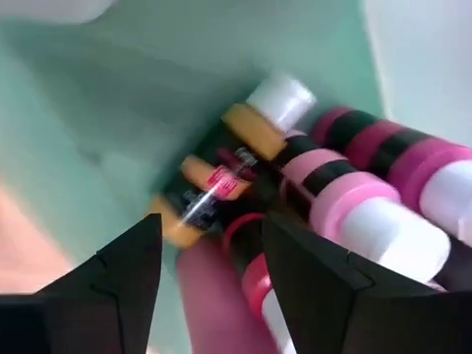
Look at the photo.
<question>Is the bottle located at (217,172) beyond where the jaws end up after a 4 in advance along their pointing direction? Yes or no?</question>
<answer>No</answer>
